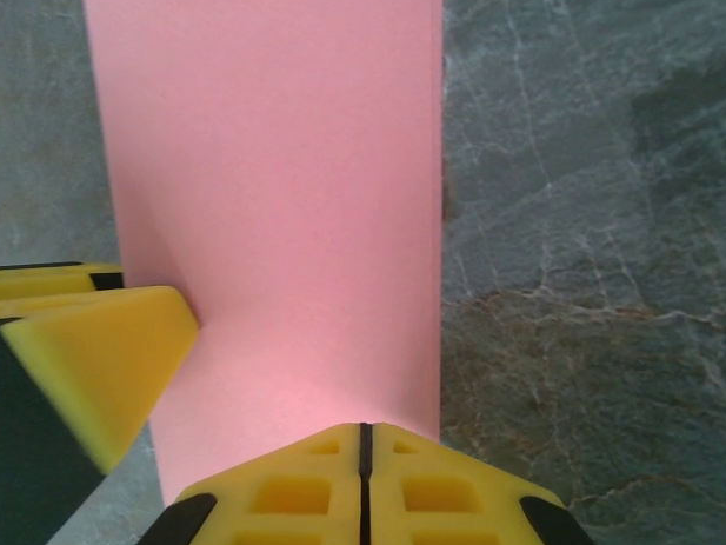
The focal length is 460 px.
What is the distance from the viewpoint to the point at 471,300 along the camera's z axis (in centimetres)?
8.6

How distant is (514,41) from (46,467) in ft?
0.366

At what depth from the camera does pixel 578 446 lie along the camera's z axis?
8.0 centimetres

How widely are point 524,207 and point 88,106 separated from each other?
0.145 meters

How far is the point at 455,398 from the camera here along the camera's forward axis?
92mm

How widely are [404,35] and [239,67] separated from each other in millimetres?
39

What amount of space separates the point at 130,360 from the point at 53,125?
0.388 feet

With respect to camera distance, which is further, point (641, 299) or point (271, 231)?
point (271, 231)

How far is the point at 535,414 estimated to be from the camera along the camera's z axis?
0.083 meters

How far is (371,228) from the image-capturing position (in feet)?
0.307

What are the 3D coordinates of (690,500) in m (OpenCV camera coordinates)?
(0.051, 0.036, 0.071)

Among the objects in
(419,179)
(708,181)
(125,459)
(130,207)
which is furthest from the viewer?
(125,459)

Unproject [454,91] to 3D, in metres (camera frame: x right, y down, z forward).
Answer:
(0.016, -0.031, 0.078)

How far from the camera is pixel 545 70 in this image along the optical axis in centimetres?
7.0

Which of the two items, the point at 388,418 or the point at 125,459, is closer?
the point at 388,418

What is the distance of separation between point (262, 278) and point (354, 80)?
0.048 metres

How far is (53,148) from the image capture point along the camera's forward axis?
0.172 metres

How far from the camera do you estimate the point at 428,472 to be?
0.229 ft

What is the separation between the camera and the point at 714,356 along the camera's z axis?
65mm

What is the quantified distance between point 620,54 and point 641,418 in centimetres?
5.5

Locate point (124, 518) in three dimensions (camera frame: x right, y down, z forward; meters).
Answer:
(-0.112, 0.115, 0.215)

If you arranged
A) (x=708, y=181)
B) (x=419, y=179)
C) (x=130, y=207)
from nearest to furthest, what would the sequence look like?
(x=708, y=181) → (x=419, y=179) → (x=130, y=207)

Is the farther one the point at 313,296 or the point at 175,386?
the point at 175,386
